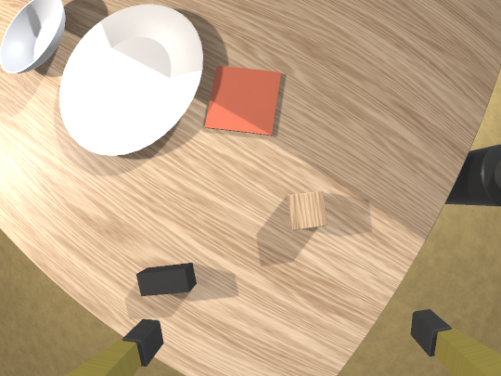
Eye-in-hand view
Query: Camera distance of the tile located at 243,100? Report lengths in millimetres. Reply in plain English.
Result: Approximately 355 millimeters.
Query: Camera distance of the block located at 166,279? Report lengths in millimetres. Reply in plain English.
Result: Approximately 325 millimeters.
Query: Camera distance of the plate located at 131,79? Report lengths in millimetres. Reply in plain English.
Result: Approximately 347 millimeters.
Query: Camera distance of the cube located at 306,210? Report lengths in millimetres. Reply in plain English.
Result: Approximately 328 millimeters.
